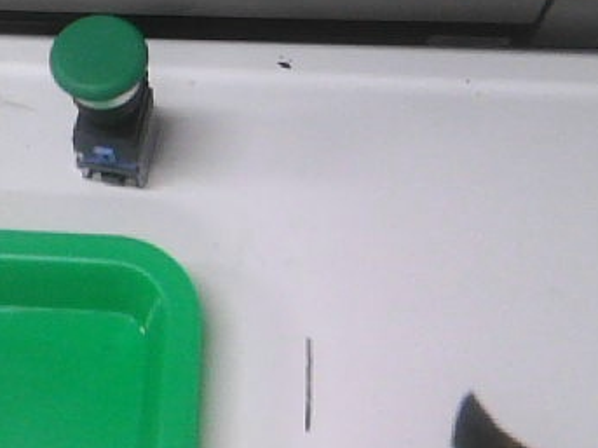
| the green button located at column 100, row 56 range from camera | 33.1 cm. |
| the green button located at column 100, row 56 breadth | 3.7 cm. |
